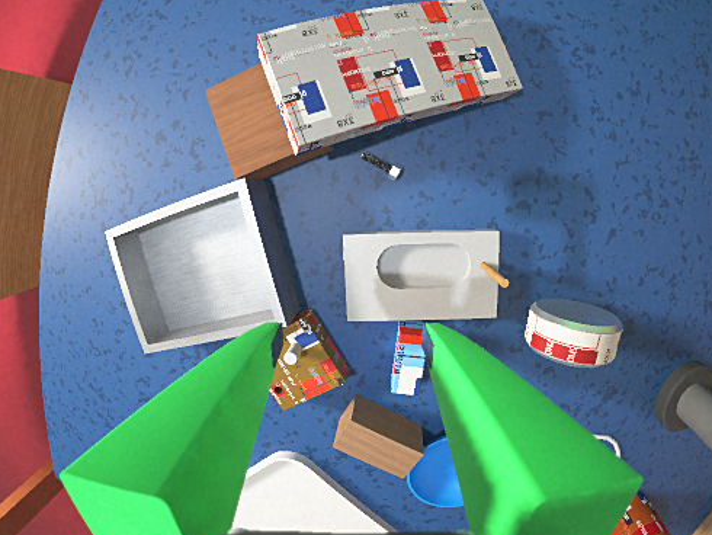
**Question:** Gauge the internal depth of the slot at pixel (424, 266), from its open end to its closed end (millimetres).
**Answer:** 11 mm

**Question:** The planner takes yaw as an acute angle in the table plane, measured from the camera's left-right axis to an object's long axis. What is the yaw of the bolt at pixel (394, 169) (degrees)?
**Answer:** 29 deg

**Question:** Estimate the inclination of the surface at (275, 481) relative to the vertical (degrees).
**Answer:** 90 deg

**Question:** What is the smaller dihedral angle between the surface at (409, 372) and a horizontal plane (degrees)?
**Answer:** 0 deg

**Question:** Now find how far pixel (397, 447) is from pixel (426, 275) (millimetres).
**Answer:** 157 mm

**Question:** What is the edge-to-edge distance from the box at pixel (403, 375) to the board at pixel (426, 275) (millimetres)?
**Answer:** 5 mm

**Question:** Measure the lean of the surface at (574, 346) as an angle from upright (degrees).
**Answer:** 65 deg

